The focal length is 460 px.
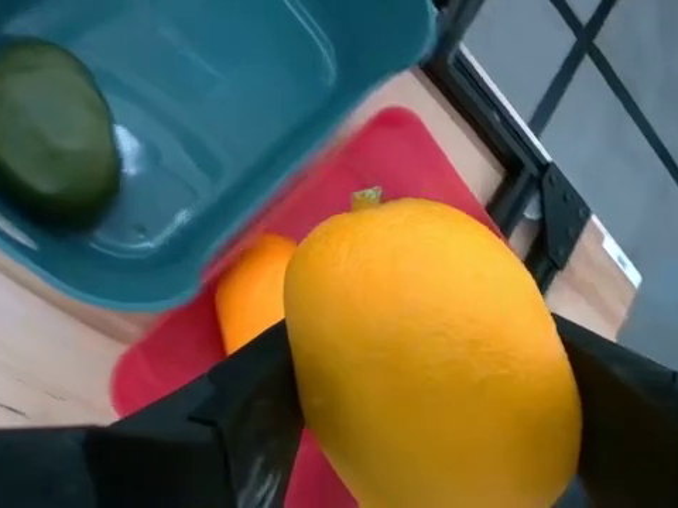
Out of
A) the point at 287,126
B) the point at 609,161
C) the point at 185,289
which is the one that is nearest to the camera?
the point at 185,289

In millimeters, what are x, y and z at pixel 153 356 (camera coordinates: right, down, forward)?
(-92, 52, 240)

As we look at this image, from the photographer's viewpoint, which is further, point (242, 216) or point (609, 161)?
point (609, 161)

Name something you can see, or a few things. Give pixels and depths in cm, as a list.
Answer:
- orange fruit (252, 288): 21.4 cm
- red plastic bin (411, 157): 25.0 cm
- teal plastic bin (228, 212): 22.9 cm

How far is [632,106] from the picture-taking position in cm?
176.9

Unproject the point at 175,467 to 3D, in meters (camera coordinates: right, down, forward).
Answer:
(-0.017, 0.023, 0.051)

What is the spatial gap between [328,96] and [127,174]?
11.7cm

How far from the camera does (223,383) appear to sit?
72 millimetres

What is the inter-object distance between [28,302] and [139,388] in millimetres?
63

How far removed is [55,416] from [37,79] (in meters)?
0.148

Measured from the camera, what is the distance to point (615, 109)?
1.703m

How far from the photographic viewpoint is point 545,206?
33.1 cm

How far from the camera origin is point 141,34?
0.238 meters

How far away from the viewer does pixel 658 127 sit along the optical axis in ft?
6.045

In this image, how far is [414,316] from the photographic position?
7.6cm

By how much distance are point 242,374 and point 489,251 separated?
1.87 inches

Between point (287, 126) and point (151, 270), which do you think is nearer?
point (151, 270)

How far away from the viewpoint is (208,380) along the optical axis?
73mm
